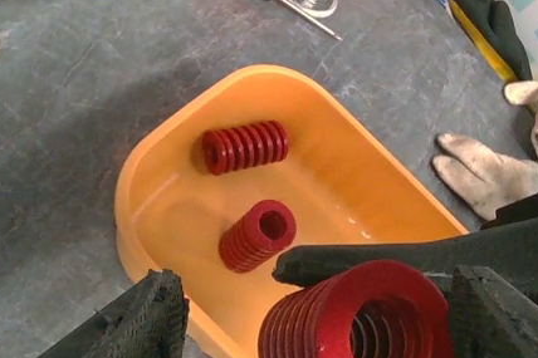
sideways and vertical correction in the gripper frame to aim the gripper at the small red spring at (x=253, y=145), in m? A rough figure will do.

0.05 m left, 0.07 m down

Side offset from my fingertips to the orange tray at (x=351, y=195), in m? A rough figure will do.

0.02 m right

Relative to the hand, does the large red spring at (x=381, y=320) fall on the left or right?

right

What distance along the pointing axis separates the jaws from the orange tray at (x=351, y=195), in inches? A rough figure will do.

9 in

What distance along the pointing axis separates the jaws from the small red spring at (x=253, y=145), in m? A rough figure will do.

0.22 m

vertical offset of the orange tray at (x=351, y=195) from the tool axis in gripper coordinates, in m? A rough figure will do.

0.12 m down

